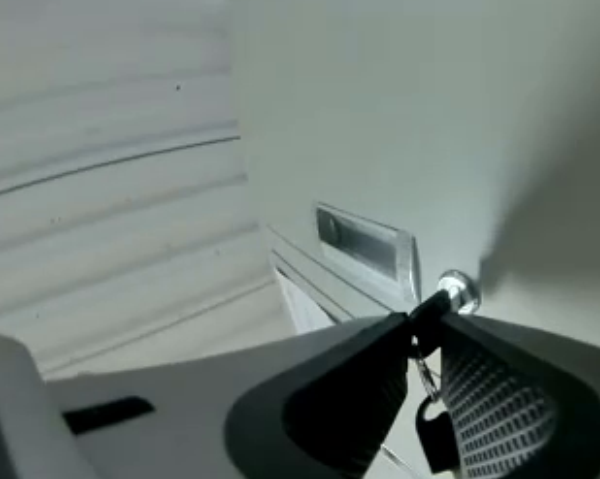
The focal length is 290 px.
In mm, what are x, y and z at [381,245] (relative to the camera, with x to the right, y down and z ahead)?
(46, 4, 170)

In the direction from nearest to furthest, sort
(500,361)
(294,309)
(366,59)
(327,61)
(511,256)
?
(500,361) < (511,256) < (366,59) < (327,61) < (294,309)

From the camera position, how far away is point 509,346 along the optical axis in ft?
0.222

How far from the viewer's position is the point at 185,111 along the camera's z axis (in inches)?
50.14

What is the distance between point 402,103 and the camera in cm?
11.6

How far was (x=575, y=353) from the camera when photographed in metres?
0.054

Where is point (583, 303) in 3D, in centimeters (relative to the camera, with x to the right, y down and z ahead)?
(9.4, 2.9, 7.1)

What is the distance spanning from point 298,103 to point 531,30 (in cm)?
17.1

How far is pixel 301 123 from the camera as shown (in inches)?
8.23

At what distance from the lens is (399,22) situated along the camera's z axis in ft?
0.328

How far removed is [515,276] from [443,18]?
108 millimetres

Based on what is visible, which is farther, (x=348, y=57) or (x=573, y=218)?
(x=348, y=57)

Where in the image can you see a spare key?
(433, 435)

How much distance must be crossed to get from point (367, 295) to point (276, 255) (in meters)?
0.189

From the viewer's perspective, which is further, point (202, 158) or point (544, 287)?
point (202, 158)

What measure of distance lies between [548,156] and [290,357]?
0.322 ft

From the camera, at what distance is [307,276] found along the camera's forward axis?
0.304m

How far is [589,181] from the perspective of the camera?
5.7 centimetres
